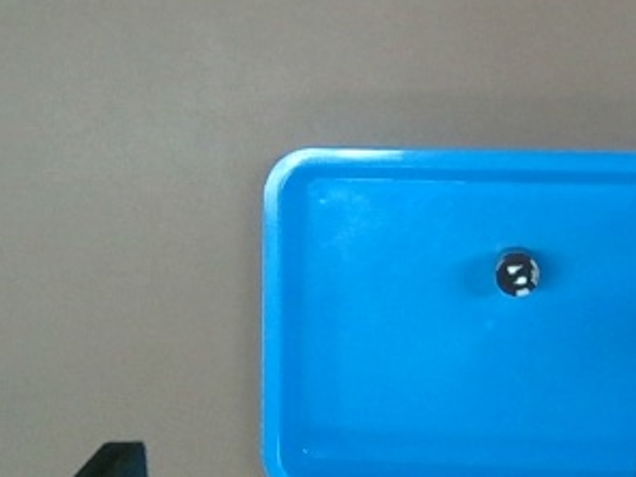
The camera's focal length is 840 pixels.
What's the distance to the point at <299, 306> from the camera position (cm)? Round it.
65 cm from the camera.

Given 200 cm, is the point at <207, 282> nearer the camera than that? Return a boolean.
True

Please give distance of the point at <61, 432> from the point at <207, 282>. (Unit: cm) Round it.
Close to 17 cm.

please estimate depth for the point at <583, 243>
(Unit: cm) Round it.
Estimated at 60 cm.

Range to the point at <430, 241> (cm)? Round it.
62 cm from the camera.

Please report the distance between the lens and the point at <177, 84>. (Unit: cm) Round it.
65 cm.

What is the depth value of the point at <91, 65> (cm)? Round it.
It's roughly 67 cm from the lens.

